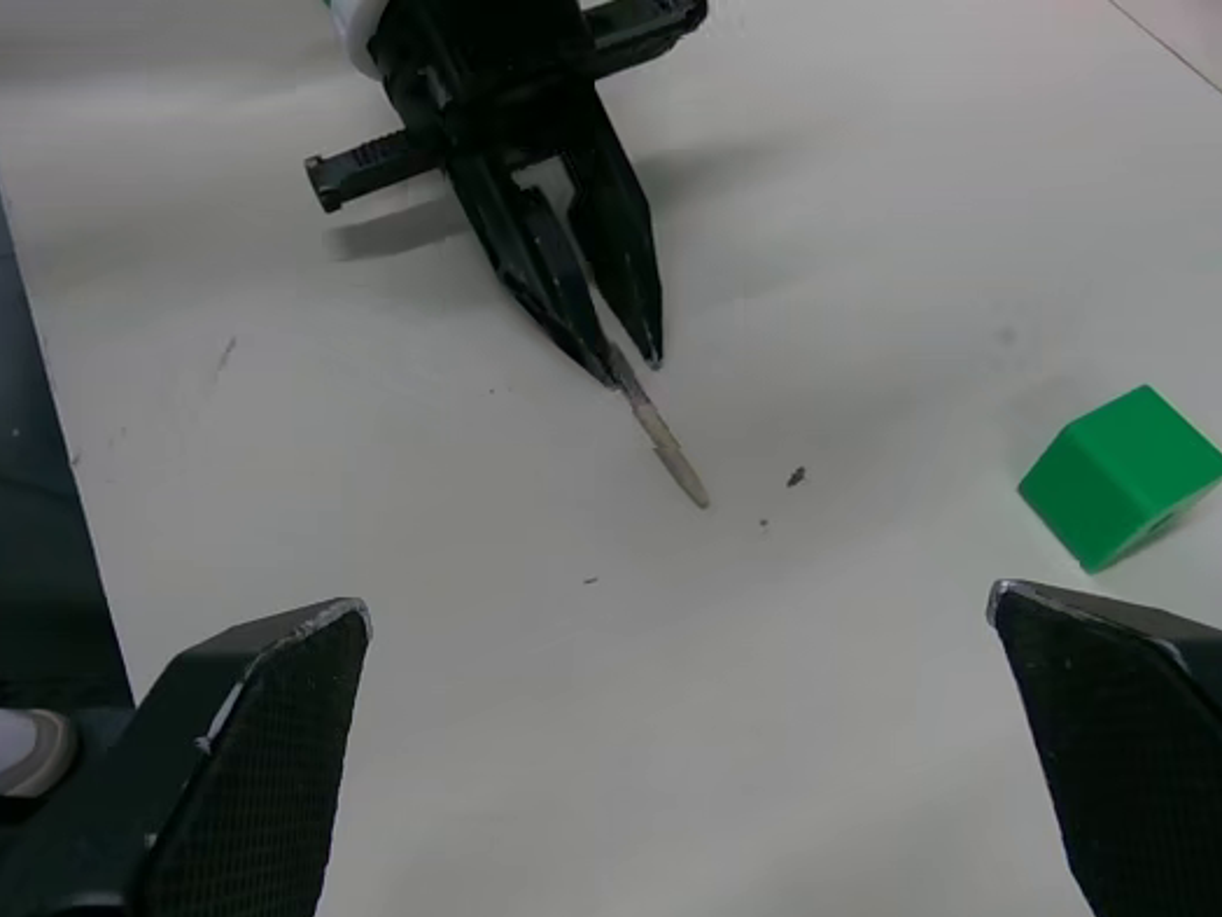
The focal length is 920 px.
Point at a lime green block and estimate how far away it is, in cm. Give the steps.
Pixel: (1132, 465)
Edge pixels: (1075, 420), (1164, 522)
Apparent size = √((1164 − 1075)² + (522 − 420)²) = 135 px
True size ≈ 3.0 cm
Depth = focal length × true size / apparent size = 920 × 3.0 / 135 = 20.4 cm
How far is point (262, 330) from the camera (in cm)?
25.6
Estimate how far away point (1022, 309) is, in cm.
27.2
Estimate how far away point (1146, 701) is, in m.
0.075
